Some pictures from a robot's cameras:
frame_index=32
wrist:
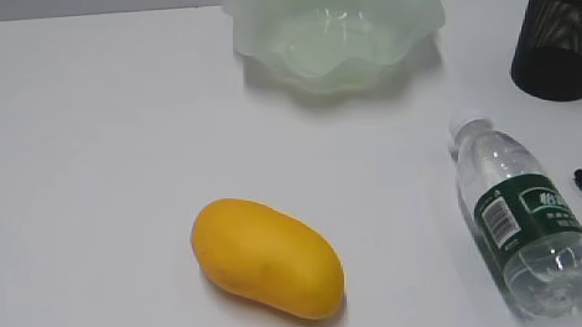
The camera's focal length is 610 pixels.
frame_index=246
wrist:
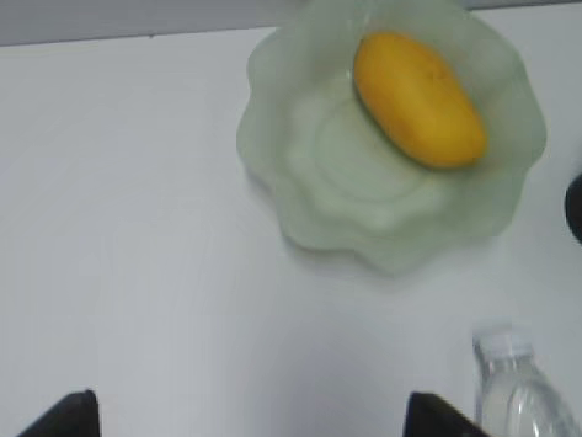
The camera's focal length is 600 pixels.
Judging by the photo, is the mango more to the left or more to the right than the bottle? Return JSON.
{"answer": "left"}
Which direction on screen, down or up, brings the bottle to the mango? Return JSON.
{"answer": "up"}
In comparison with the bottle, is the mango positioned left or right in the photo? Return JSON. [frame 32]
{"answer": "left"}
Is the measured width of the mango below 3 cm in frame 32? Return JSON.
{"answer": false}
